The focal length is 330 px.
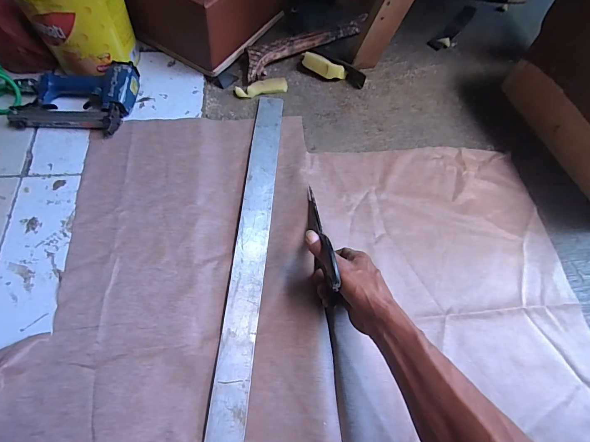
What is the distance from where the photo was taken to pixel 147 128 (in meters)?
0.585

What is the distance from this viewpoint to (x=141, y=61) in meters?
0.646

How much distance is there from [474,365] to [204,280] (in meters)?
0.395

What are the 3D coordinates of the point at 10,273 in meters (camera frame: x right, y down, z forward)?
(-0.415, 0.077, 0.464)

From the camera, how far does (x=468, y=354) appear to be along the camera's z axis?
0.470m

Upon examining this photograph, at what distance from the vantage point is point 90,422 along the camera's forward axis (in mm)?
396

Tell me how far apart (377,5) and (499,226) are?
0.427 meters

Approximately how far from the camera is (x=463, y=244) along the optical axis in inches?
21.27

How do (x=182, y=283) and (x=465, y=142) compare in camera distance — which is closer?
(x=182, y=283)

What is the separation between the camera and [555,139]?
61.0cm

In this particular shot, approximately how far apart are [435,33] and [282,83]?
0.366 metres

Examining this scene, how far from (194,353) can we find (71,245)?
0.252 metres

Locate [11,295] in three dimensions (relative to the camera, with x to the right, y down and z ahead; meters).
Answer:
(-0.400, 0.105, 0.449)

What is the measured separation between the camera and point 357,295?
38.6cm

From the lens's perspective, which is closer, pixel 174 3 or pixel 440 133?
pixel 174 3

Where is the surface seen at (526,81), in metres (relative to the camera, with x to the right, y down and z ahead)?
(0.417, -0.251, 0.626)

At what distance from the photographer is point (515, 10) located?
0.792 metres

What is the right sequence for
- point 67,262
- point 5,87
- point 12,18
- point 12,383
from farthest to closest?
1. point 5,87
2. point 12,18
3. point 67,262
4. point 12,383

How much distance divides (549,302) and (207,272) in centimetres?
50.8

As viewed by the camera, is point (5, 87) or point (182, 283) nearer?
point (182, 283)

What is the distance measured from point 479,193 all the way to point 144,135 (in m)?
0.585

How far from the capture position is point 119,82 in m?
0.565

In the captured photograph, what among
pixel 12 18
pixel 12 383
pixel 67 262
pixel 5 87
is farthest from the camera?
pixel 5 87
